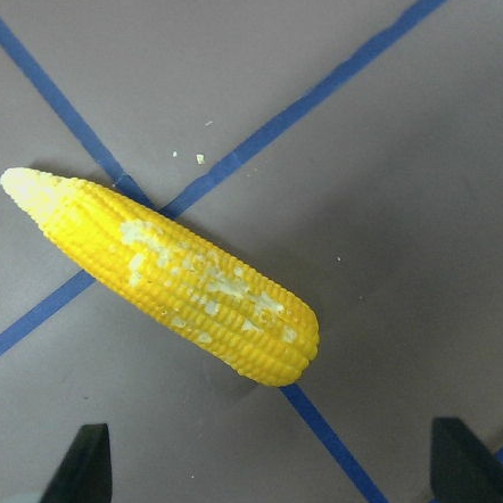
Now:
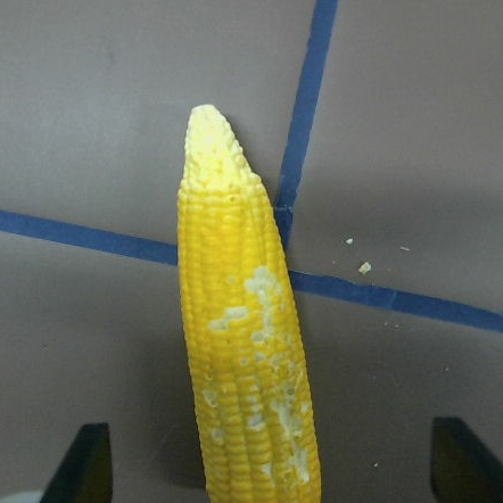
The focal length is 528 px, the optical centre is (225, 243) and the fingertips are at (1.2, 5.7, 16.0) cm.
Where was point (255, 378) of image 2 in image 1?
[185, 284]
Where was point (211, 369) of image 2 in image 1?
[160, 307]
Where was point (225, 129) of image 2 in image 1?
[28, 172]
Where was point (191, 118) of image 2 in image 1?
[5, 188]
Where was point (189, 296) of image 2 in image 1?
[107, 282]
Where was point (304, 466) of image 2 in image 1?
[273, 302]
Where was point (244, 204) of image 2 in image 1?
[76, 201]
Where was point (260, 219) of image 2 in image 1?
[95, 199]
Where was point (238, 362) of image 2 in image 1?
[166, 286]
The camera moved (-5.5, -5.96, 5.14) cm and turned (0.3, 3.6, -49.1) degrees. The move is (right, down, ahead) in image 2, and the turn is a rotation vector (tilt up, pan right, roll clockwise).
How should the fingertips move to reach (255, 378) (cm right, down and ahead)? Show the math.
Same point in image 1: (185, 284)
Lens distortion: small
Without the rotation = (185, 284) rotated by (-0.3, -3.6, 49.1) degrees = (137, 229)
Shift in y = 229 - 378 = -149 px
Pixels from centre = 229 - 243 = -14 px
Depth = (focal length * move down - pixels from centre * move ahead) / shift = (528 * (-5.96) - (-14) * 5.14) / (-149) = (-3146.88 - (-71.96)) / (-149) = -3074.92 / (-149) = 20.6 cm
Right of the camera = (x - centre x) * depth / focal length = (255 - 225) * 20.6 / 528 = 1.2 cm
Down from the camera = (y - centre y) * depth / focal length = (378 - 243) * 20.6 / 528 = 5.3 cm
Offset = (right, down, depth) - fingertips = (1.2, 5.3, 20.6) - (1.2, 5.7, 16.0) = (0.0, -0.4, 4.6) cm
Between the fingers? no
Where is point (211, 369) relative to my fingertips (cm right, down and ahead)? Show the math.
Same point in image 1: (160, 307)
Lens distortion: small
Without the rotation = (160, 307) rotated by (-0.3, -3.6, 49.1) degrees = (102, 225)
Shift in y = 225 - 369 = -144 px
Pixels from centre = 225 - 243 = -18 px
Depth = (focal length * move down - pixels from centre * move ahead) / shift = (528 * (-5.96) - (-18) * 5.14) / (-144) = (-3146.88 - (-92.52)) / (-144) = -3054.36 / (-144) = 21.2 cm
Right of the camera = (x - centre x) * depth / focal length = (211 - 225) * 21.2 / 528 = -0.6 cm
Down from the camera = (y - centre y) * depth / focal length = (369 - 243) * 21.2 / 528 = 5.1 cm
Offset = (right, down, depth) - fingertips = (-0.6, 5.1, 21.2) - (1.2, 5.7, 16.0) = (-1.8, -0.6, 5.2) cm
Between the fingers? no
